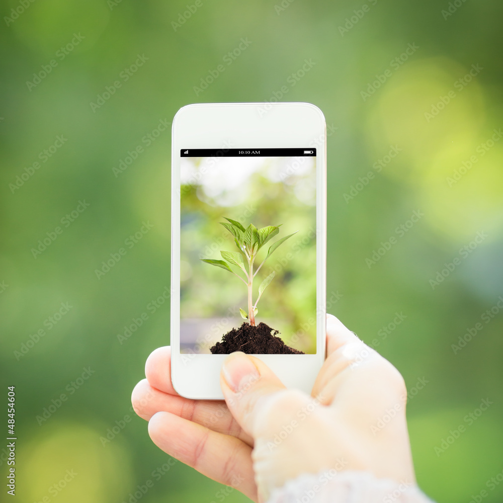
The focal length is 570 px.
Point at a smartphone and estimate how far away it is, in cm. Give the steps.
Location: (247, 241)
Edges: (221, 398), (253, 104)
Apparent size = √((253 − 221)² + (398 − 104)²) = 296 px
Physical size ≈ 11.5 cm
Depth = focal length × physical size ÷ apparent size = 570 × 11.5 ÷ 296 = 22.1 cm
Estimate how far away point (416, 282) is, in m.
0.29
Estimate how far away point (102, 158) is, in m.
0.30
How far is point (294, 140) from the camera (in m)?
0.22
